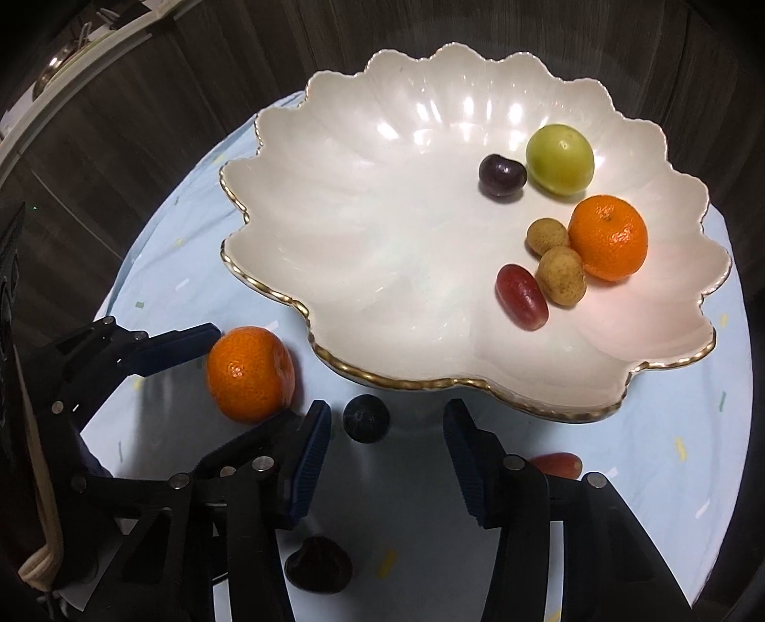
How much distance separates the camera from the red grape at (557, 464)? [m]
0.099 m
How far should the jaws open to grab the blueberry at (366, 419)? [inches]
0.8 in
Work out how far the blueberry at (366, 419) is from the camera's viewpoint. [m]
0.122 m
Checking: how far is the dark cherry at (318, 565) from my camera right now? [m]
0.089 m
